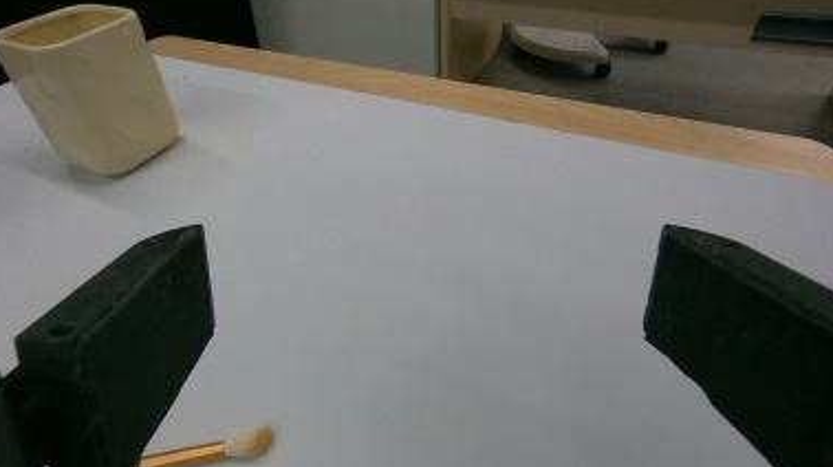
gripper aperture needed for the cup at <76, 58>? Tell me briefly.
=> Just about 9.5 cm.
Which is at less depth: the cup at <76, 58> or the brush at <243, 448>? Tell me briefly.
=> The closer one is the brush.
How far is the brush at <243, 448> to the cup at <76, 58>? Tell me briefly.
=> ~27.6 cm
